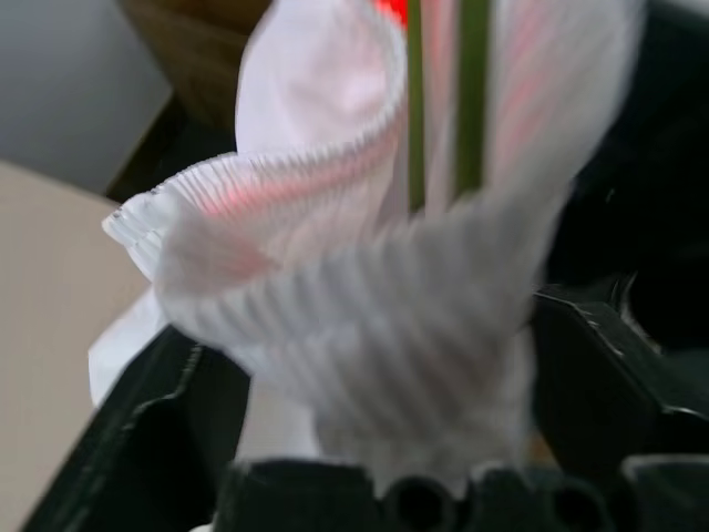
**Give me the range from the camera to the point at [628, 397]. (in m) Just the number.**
0.061

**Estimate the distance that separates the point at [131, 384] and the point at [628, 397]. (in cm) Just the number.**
7.0

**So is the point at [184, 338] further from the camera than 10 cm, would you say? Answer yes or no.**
no

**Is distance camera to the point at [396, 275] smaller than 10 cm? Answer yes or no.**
yes

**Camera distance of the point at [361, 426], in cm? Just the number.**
6.7

